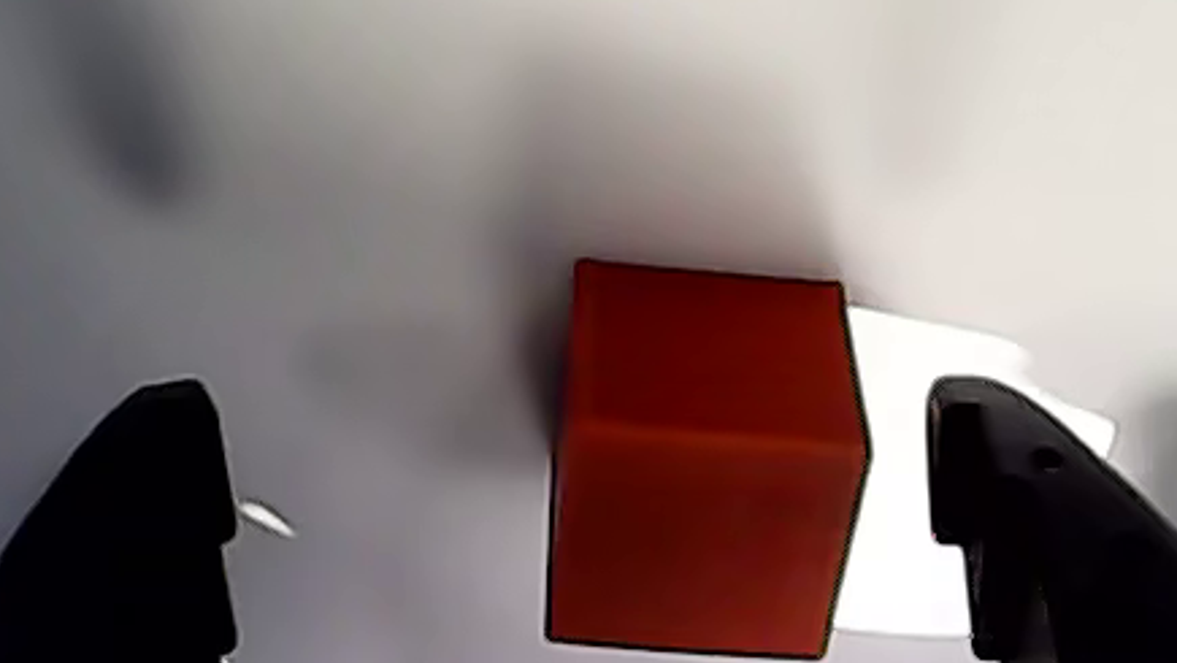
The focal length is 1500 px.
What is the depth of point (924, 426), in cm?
12.4
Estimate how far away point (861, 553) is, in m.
0.13
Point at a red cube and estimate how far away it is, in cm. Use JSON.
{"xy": [715, 431], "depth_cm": 10.1}
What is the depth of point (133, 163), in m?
0.11
